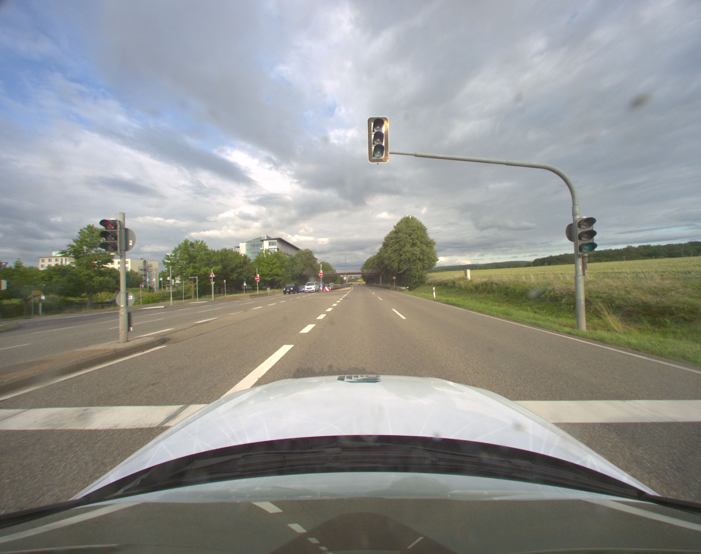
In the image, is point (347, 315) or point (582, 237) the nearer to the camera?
point (582, 237)

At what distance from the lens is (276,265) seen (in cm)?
7786

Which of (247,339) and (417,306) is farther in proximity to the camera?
(417,306)

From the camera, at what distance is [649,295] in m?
9.34

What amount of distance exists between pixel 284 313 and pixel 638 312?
14263 millimetres

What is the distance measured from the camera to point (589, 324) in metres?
8.77

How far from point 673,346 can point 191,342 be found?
11.3m

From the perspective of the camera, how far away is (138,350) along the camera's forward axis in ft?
20.3

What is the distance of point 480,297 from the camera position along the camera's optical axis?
20.9 metres

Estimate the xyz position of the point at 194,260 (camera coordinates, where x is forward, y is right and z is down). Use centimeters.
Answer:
(4787, -2942, -270)

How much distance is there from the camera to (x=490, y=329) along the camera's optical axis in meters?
8.15

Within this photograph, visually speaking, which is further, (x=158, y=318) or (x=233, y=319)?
(x=158, y=318)

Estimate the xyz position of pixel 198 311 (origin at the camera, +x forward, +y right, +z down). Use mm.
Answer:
(18168, -10881, 2461)

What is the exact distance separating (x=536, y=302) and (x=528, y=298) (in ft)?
4.01

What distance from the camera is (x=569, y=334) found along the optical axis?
7.27 meters

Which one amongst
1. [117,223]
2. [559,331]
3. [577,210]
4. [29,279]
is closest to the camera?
[117,223]

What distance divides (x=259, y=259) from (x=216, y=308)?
5896cm

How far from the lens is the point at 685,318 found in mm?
7993

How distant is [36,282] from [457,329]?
61855 mm

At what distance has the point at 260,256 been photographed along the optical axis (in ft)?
254

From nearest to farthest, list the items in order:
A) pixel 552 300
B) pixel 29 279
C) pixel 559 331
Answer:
pixel 559 331 < pixel 552 300 < pixel 29 279

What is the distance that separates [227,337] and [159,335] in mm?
2663

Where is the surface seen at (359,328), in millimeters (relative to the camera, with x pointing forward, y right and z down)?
(8598, 117, 1722)
